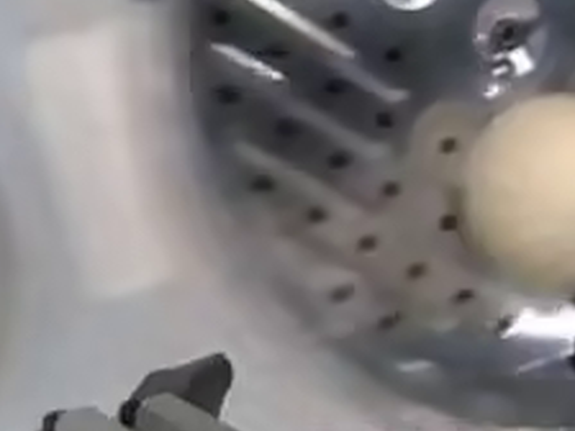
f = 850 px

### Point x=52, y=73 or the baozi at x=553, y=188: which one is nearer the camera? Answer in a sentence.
Of point x=52, y=73 and the baozi at x=553, y=188, the one in front from the camera's view is point x=52, y=73.

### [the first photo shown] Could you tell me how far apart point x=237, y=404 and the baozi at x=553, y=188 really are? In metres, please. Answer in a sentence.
The 3D distance between point x=237, y=404 and the baozi at x=553, y=188 comes to 0.259 m.

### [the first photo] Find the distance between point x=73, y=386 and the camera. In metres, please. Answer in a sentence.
The distance from the camera to point x=73, y=386 is 0.475 m.

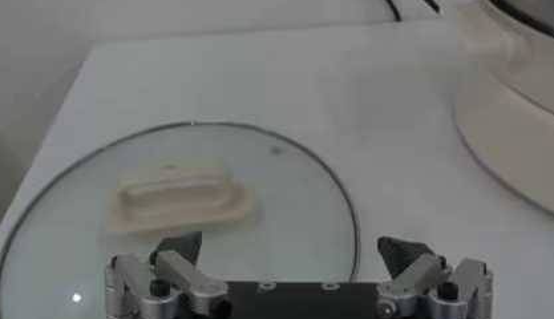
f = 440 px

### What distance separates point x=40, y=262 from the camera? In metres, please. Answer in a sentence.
Along the camera's viewing axis, point x=40, y=262 is 0.336 m out.

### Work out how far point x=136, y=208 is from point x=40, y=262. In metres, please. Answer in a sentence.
Point x=136, y=208 and point x=40, y=262 sit about 0.087 m from each other.

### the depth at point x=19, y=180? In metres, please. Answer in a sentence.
Relative to the camera, point x=19, y=180 sits at a depth of 0.776 m.

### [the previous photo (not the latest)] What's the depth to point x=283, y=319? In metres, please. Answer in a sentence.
Judging by eye, point x=283, y=319 is 0.272 m from the camera.

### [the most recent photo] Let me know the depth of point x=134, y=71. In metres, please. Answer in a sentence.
The range from the camera to point x=134, y=71 is 0.567 m.

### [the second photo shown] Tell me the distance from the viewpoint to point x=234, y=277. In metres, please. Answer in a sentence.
From where the picture was taken, point x=234, y=277 is about 0.330 m away.

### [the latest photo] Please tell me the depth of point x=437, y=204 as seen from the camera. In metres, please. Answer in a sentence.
Point x=437, y=204 sits 0.386 m from the camera.

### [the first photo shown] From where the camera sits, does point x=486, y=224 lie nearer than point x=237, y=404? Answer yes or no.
yes

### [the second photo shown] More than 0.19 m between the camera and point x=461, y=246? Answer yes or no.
yes

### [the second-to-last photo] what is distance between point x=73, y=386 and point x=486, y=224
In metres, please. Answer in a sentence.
As the crow flies, point x=73, y=386 to point x=486, y=224 is 0.258 m.

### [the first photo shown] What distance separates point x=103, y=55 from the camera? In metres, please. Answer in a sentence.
The distance from the camera to point x=103, y=55 is 0.257 m.

